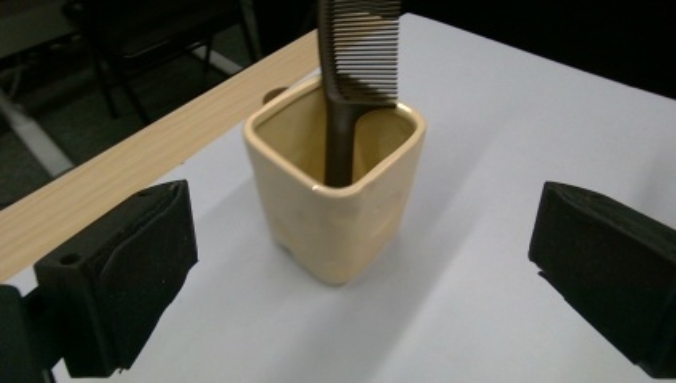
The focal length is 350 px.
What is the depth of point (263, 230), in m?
0.274
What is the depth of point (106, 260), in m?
0.061
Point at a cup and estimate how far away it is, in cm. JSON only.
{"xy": [334, 224], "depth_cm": 17.8}
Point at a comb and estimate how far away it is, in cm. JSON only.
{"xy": [357, 24], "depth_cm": 20.1}
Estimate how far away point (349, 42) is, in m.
0.205
